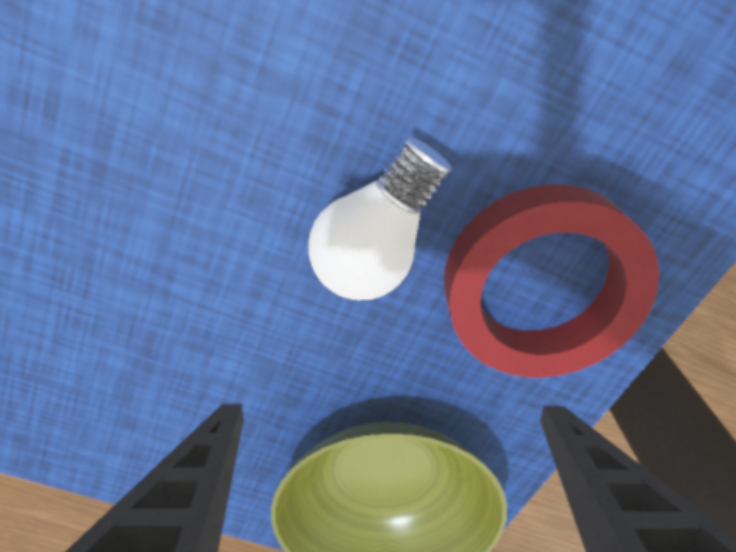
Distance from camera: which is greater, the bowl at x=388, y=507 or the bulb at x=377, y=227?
The bowl.
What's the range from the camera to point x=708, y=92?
27.8 cm.
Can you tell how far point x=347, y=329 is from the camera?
34.1 cm.
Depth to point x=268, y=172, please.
29.2 cm.
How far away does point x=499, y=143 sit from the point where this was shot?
28.8 cm.
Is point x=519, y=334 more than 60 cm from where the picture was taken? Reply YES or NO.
NO.
